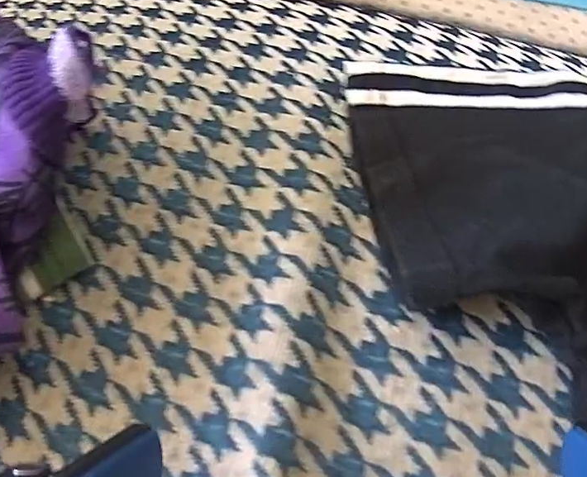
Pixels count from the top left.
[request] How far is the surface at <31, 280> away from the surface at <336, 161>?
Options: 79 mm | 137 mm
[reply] 137 mm
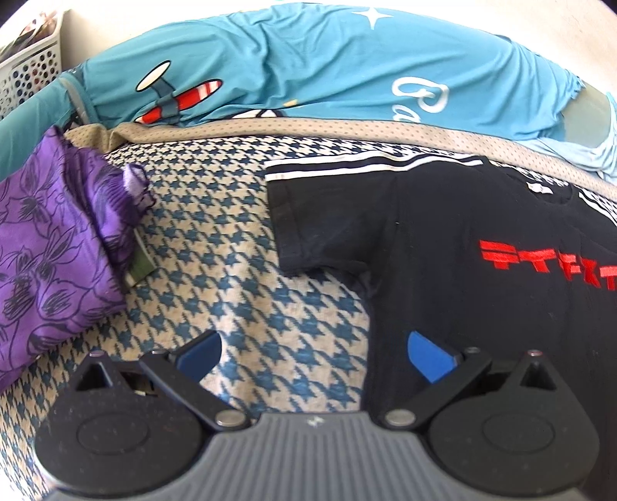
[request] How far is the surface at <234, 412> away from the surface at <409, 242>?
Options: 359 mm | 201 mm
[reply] 201 mm
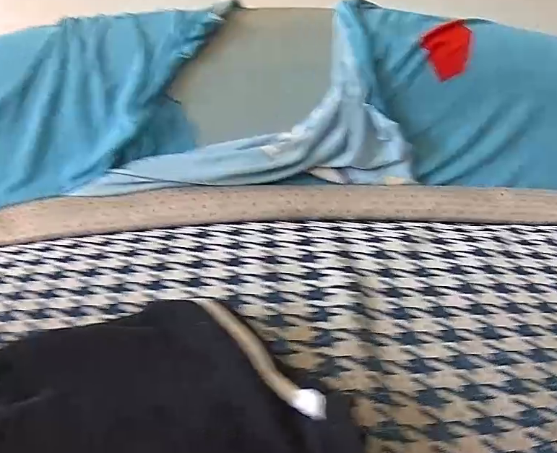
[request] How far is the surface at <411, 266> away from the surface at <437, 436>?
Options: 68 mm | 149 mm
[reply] 149 mm
